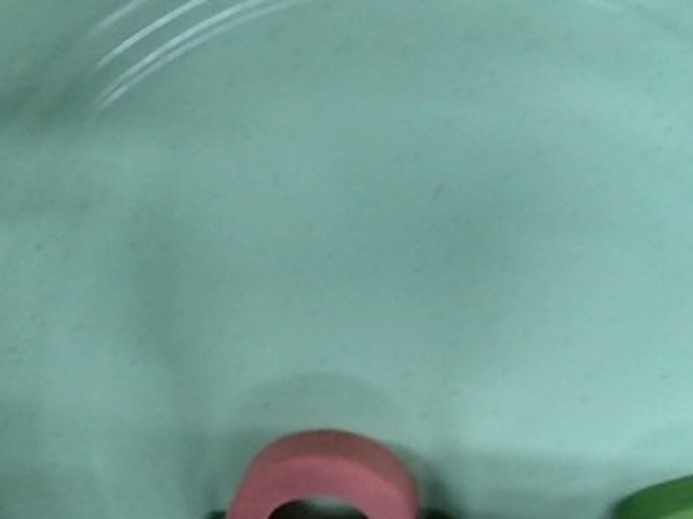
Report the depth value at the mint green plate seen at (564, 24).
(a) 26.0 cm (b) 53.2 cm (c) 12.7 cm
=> c
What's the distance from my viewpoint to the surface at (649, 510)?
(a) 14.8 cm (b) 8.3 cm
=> a
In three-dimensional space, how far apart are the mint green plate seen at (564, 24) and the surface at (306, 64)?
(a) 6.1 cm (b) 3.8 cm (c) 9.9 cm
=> b
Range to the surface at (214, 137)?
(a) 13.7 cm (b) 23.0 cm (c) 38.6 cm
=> a
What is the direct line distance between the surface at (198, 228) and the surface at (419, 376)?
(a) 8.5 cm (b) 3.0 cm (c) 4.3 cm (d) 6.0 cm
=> c
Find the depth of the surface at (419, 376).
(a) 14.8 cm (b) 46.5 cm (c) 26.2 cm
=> a
